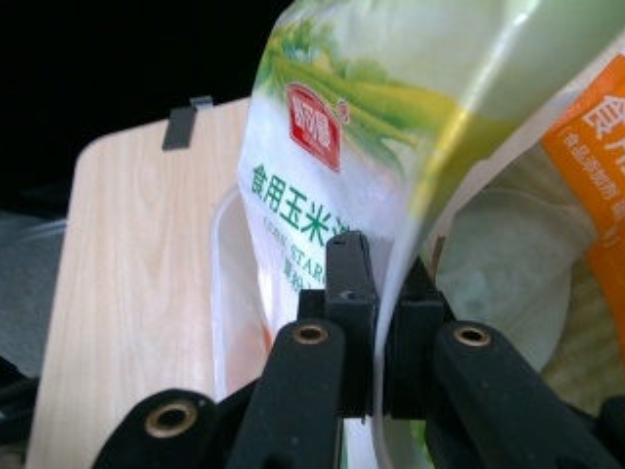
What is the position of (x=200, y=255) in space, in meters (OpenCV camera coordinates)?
(-0.072, 0.013, 0.277)

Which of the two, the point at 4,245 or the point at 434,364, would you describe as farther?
the point at 4,245

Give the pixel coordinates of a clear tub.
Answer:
[225,284]

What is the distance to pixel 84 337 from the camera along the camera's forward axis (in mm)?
260

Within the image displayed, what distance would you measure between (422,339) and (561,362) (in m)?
0.167

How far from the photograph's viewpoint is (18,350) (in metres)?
1.018

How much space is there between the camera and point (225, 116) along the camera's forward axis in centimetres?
34.4

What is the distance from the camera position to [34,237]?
1188 millimetres

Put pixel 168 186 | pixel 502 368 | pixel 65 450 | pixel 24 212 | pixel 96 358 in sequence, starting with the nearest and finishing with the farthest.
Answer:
pixel 502 368 < pixel 65 450 < pixel 96 358 < pixel 168 186 < pixel 24 212

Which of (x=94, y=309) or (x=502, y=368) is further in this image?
(x=94, y=309)

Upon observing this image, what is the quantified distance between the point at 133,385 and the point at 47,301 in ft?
3.313

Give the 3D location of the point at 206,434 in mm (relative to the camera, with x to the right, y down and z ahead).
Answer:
(-13, 25, 53)

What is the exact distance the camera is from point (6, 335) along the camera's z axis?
1044mm

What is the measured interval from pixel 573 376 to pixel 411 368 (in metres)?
0.166

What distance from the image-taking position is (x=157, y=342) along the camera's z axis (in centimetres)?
24.9

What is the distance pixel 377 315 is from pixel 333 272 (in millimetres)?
13

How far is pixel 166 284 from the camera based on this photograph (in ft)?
0.885

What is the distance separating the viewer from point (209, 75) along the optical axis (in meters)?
0.816
